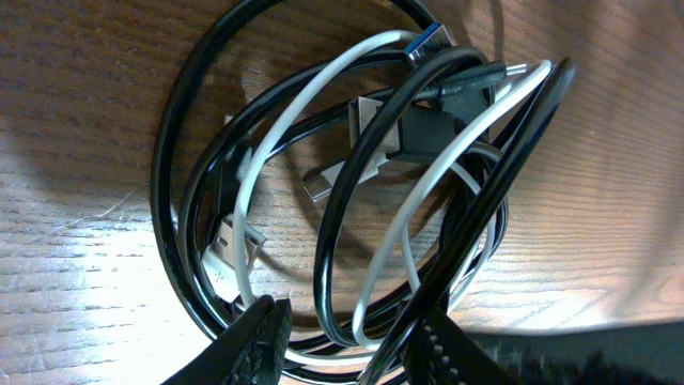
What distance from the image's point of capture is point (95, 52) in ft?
0.247

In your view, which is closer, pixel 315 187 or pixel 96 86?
pixel 96 86

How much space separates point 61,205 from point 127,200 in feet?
0.046

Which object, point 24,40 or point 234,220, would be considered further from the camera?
point 234,220

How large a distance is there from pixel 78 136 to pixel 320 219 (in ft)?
0.241

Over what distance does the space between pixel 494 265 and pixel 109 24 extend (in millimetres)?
201

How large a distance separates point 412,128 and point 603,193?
203 millimetres

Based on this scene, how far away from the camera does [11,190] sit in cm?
7.9

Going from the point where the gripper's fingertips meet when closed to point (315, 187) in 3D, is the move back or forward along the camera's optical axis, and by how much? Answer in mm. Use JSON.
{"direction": "forward", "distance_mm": 18}

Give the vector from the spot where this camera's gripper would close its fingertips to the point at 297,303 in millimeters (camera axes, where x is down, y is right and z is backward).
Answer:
(10, -18, -43)

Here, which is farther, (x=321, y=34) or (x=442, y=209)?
(x=442, y=209)

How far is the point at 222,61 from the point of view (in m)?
0.088

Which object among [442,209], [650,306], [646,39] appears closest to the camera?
[442,209]

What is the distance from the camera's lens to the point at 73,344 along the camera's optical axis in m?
0.102

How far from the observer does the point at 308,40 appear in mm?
96

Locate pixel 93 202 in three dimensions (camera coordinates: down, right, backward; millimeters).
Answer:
(2, -64, -88)

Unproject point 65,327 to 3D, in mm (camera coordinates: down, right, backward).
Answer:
(39, -80, -99)

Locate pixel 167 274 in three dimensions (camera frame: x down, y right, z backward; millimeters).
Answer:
(24, -53, -103)

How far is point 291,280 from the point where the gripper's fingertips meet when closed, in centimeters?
4.1

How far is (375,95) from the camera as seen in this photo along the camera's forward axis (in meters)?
0.099

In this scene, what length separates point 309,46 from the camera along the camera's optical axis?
9.6 centimetres

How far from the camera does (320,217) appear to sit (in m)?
0.125

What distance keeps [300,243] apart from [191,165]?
48mm

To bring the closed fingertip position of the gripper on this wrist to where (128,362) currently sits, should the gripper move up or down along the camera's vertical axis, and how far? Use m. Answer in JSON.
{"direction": "down", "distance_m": 0.022}

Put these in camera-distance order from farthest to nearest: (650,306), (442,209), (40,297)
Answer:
(650,306) → (442,209) → (40,297)

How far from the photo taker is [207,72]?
8.7 cm
